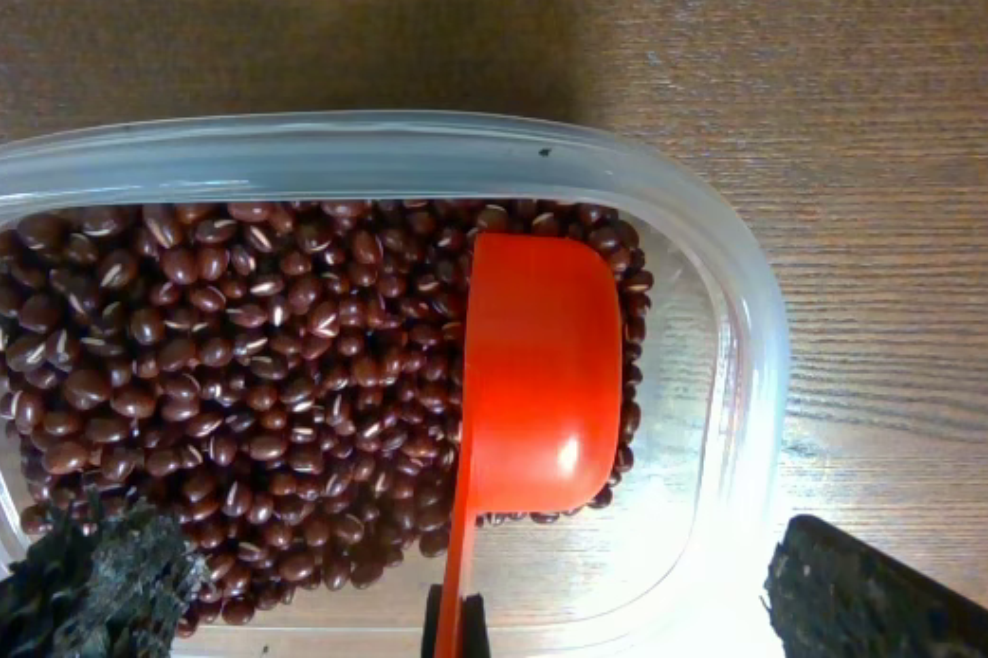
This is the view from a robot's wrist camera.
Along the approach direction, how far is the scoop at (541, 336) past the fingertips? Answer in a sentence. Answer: Only counting the approach direction, the scoop at (541, 336) is forward of the fingertip plane by 2.6 centimeters.
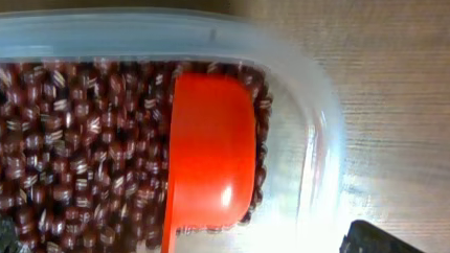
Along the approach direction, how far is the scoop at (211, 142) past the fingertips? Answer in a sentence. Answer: Only counting the approach direction, the scoop at (211, 142) is forward of the fingertip plane by 2.2 centimeters.
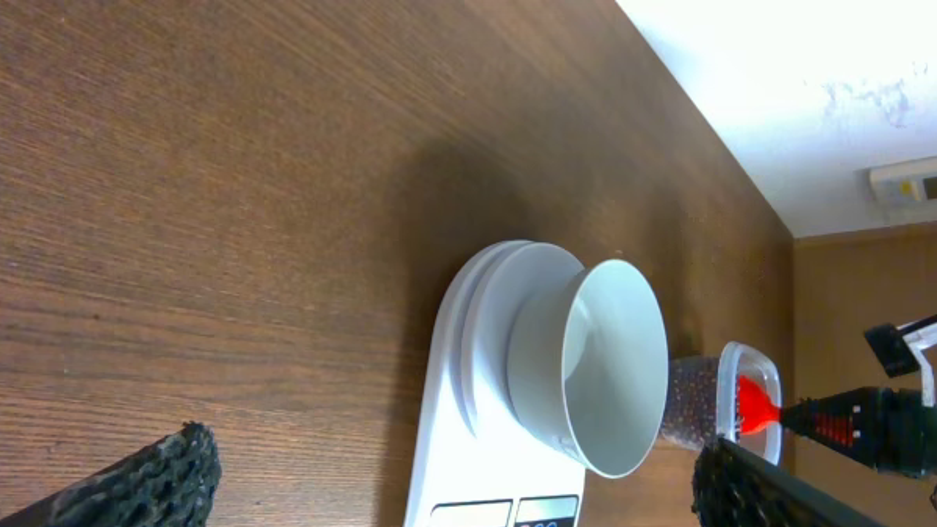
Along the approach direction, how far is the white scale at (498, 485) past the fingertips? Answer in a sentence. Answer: Only counting the approach direction, the white scale at (498, 485) is forward of the fingertip plane by 14.4 centimeters.
